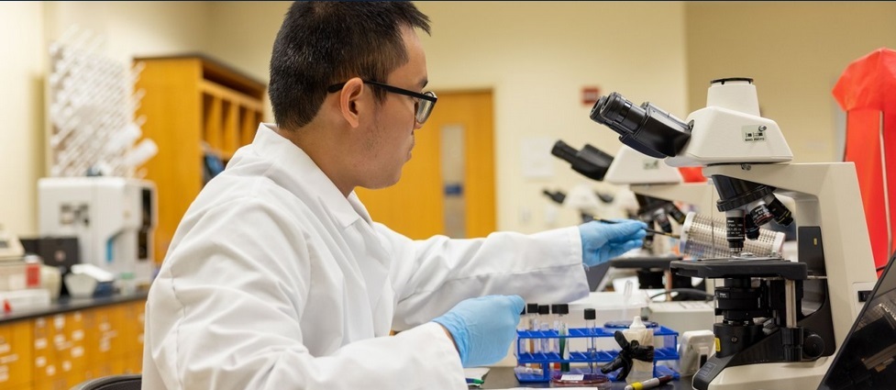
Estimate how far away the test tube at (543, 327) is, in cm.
154.7
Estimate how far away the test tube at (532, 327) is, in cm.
155.3
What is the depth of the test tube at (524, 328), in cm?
148.0
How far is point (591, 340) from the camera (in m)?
1.50
